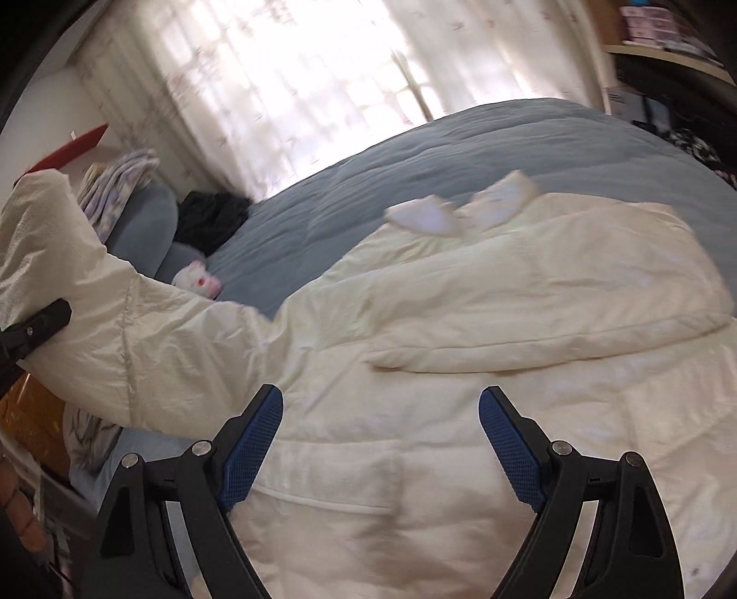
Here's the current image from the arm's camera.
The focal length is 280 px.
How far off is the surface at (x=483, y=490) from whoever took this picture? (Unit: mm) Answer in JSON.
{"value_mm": 166}
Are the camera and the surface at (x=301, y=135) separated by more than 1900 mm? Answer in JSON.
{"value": false}
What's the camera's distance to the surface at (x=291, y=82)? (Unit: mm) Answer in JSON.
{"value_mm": 1067}
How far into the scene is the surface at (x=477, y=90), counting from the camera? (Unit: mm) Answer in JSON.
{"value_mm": 1097}
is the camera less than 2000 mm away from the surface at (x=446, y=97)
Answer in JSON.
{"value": true}
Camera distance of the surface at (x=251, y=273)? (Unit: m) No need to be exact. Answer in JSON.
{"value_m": 0.72}
